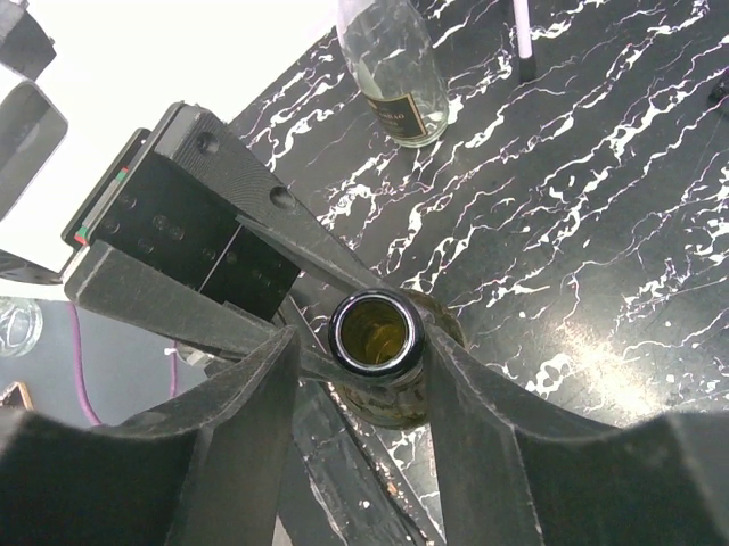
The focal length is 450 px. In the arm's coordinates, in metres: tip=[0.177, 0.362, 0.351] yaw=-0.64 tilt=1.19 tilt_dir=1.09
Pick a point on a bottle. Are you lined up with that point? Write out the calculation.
Bottle: at (385, 44)
Where the gripper would land if lowered vertically: (360, 336)
Error right in the picture ≈ -0.043 m, after correcting for the viewing angle (in raw pixels, the point is right of the landing spot)
Error up in the picture ≈ 0.286 m
Picture right, in the arm's axes = (cos(yaw), sin(yaw)) = (cos(-0.64), sin(-0.64)) = (0.802, -0.597)
Picture up, in the arm's axes = (-sin(yaw), cos(yaw)) = (0.597, 0.802)
Move = error right × picture right + error up × picture up = -0.043 × (0.802, -0.597) + 0.286 × (0.597, 0.802) = (0.136, 0.255) m
Goal = tip + move = (0.177, 0.362) + (0.136, 0.255) = (0.313, 0.617) m
Length of the move = √(0.136² + 0.255²) = 0.289 m
Lined up (within 0.02 m)? 0.289 ≥ 0.02, so no
